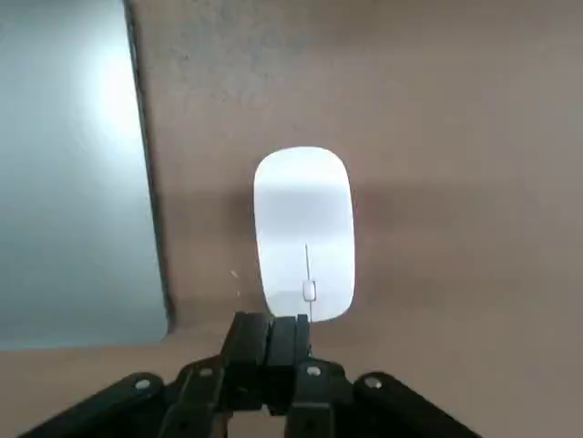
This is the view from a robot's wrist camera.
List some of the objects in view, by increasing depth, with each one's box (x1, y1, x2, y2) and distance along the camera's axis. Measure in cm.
1. white computer mouse: [254, 147, 354, 322], 21.3 cm
2. silver laptop: [0, 0, 168, 349], 21.9 cm

